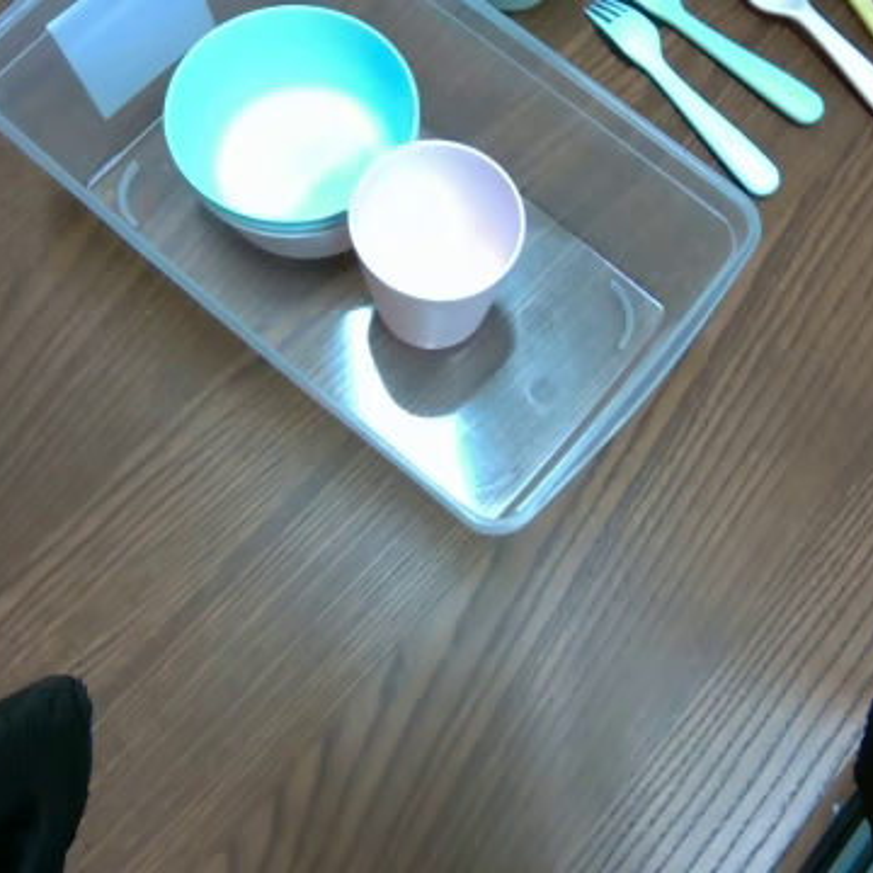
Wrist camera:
measured depth of the blue bowl seen at 289,105 (centimetres) ... 42.3
lateral correction for the blue bowl seen at 289,105 ... left
the container seen at 493,413 lateral displacement (centimetres; use signs: + is left) ... -0.8
